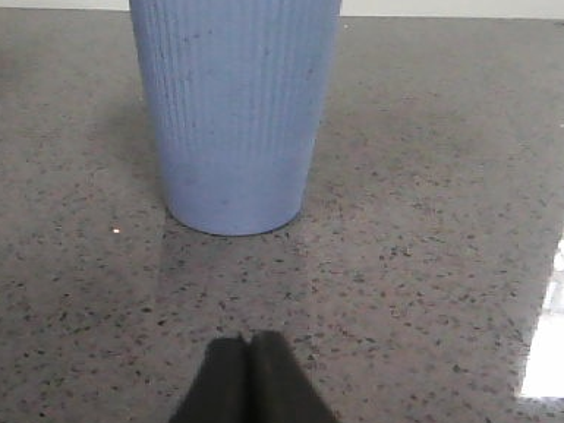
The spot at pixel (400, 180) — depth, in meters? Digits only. 0.319
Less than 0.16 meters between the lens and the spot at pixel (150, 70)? nope
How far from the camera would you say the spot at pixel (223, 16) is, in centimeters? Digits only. 21.9
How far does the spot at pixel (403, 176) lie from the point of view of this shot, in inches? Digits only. 12.7
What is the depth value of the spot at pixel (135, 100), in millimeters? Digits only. 393
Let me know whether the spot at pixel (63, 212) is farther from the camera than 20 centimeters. yep
